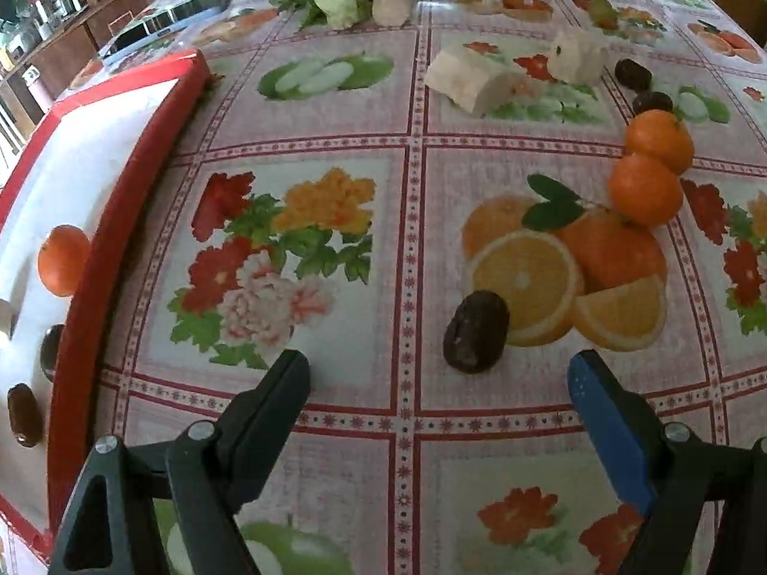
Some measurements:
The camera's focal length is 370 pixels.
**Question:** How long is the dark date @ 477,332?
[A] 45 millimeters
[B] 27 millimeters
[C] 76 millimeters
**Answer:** B

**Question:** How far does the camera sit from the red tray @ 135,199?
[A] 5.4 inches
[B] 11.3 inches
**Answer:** A

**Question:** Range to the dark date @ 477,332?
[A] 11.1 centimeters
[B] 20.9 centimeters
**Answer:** A

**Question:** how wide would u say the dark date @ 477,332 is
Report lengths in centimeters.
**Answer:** 1.9 centimeters

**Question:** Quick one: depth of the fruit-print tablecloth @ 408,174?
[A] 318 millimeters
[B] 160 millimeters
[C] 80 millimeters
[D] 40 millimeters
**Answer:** B

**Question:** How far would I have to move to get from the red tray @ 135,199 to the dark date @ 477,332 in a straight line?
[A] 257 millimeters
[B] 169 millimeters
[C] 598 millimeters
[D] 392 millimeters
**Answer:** B

